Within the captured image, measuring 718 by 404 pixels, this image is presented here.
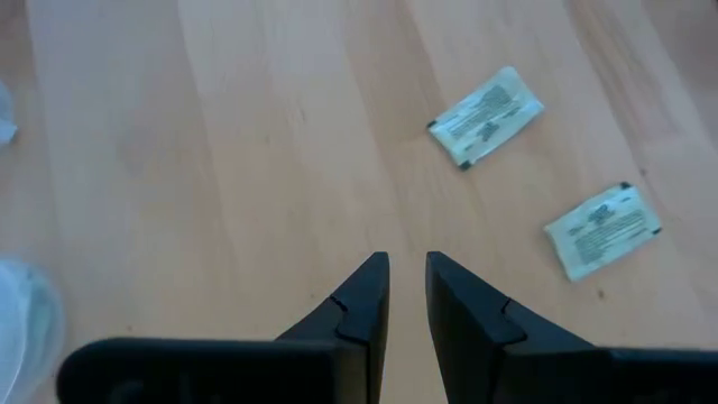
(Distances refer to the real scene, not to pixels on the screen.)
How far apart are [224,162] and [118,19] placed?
0.12 meters

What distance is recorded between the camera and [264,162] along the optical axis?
0.688 ft

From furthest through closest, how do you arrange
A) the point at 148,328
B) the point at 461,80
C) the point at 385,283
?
the point at 461,80
the point at 148,328
the point at 385,283

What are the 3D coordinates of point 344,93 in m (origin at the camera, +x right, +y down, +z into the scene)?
(-0.010, -0.067, 0.217)

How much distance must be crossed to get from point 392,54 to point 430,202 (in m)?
0.09

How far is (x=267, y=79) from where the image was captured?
21.9 centimetres

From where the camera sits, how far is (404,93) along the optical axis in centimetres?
21.6

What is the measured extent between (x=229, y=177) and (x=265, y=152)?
0.03 metres

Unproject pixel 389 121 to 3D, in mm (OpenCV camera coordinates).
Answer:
(16, -49, 213)

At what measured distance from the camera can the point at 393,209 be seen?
0.20 metres

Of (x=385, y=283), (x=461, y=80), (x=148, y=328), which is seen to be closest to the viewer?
(x=385, y=283)

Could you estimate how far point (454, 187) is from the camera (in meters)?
0.20

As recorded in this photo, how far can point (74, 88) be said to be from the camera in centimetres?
22.0

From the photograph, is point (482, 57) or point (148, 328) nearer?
point (148, 328)

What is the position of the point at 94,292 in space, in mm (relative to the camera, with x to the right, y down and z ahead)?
(-147, 48, 197)

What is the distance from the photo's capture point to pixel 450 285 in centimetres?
8.1

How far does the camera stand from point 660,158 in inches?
8.11

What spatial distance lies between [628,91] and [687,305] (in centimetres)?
12.4

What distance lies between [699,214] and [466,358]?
213 millimetres

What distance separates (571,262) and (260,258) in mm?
170

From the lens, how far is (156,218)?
20.5 cm

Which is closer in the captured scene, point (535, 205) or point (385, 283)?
point (385, 283)
